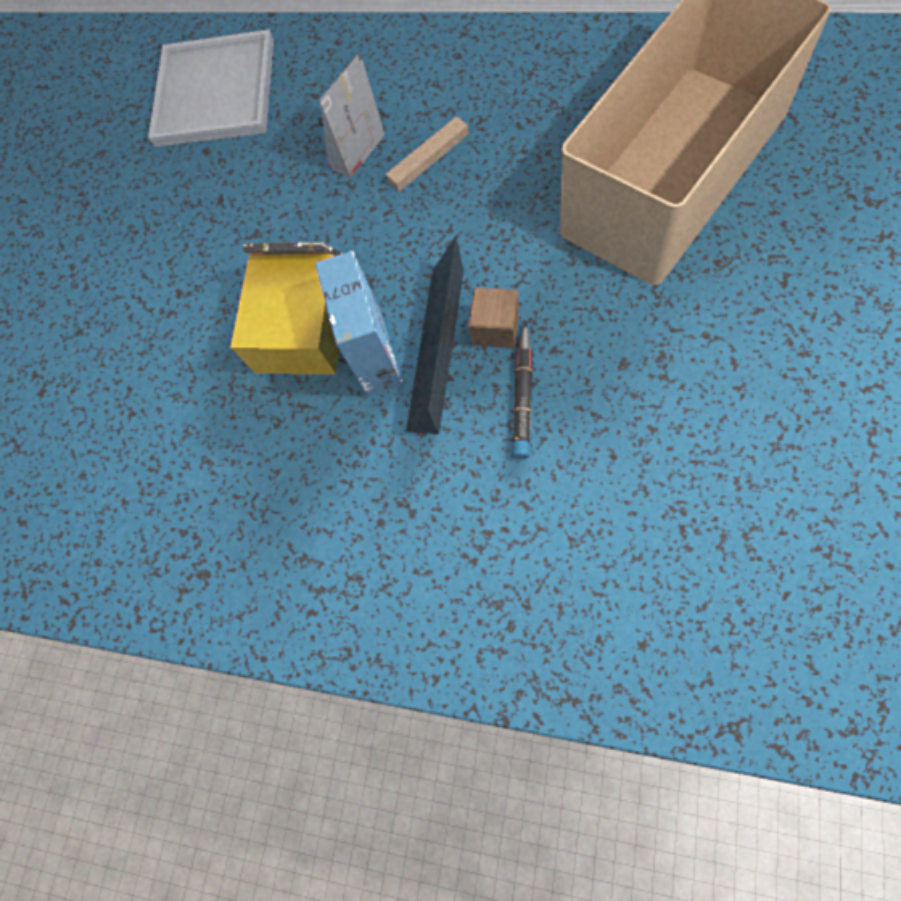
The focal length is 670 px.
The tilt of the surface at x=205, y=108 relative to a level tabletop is 0 degrees.
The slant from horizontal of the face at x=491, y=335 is 89 degrees.
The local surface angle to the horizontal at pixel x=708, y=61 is 90 degrees.
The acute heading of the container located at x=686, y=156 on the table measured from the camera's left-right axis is 53 degrees.
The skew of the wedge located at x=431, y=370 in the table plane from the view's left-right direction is 82 degrees.
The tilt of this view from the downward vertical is 20 degrees.
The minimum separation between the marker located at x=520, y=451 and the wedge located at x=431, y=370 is 2 in.
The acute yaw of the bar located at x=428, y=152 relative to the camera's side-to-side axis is 42 degrees.
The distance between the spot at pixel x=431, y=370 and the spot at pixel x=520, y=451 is 4 in.
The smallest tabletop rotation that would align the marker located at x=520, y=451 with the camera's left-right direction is 86 degrees.
